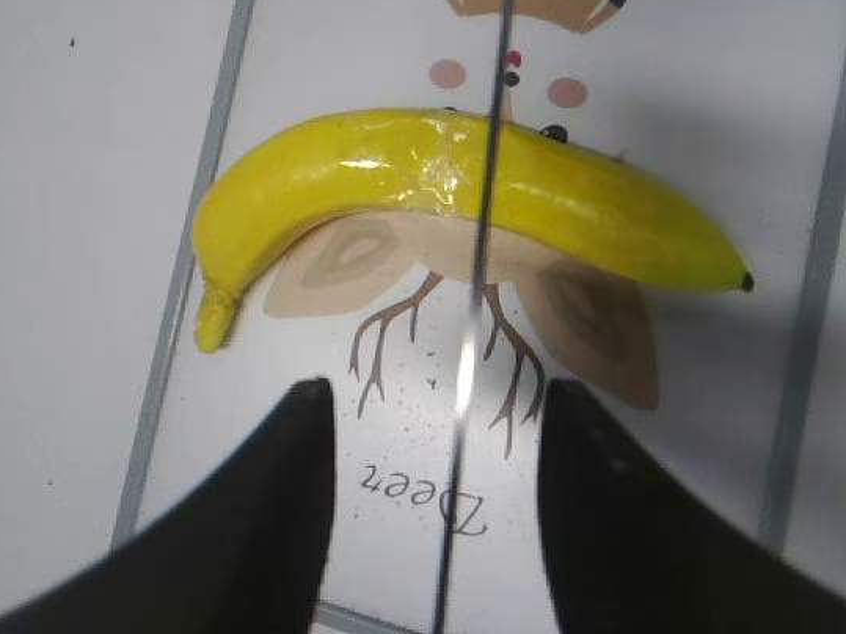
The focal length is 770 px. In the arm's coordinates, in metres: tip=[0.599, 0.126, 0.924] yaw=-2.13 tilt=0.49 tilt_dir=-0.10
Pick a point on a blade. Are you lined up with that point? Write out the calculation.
Blade: at (485, 195)
Where the gripper would land: (533, 364)
Gap right in the image ~ -0.013 m
Gap up in the image ~ 0.056 m
Image right, in the arm's axes = (cos(yaw), sin(yaw)) = (cos(-2.13), sin(-2.13)) = (-0.531, -0.848)
Image up, in the arm's axes = (-sin(yaw), cos(yaw)) = (0.848, -0.531)
Move = gap right * image right + gap up * image up = -0.013 * (-0.531, -0.848) + 0.056 * (0.848, -0.531) = (0.054, -0.019) m
Goal = tip + move = (0.599, 0.126) + (0.054, -0.019) = (0.653, 0.107) m
Distance to move = sqrt(0.054**2 + (-0.019)**2) = 0.057 m
Lined up (within 0.02 m)? 0.057 >= 0.02, so no
